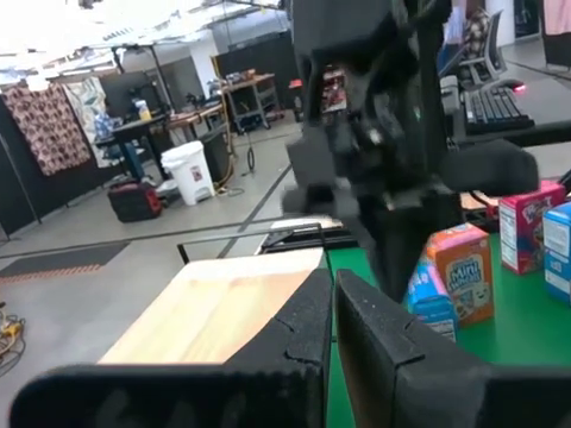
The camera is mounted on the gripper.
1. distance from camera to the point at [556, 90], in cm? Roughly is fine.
120 centimeters
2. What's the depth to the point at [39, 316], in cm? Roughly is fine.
282 centimeters
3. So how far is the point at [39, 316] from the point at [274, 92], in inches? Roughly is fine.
160 inches
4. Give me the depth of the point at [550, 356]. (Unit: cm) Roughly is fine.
41 centimeters
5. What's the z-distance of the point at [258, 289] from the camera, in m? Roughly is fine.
0.43 meters
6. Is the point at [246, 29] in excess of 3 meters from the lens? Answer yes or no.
yes
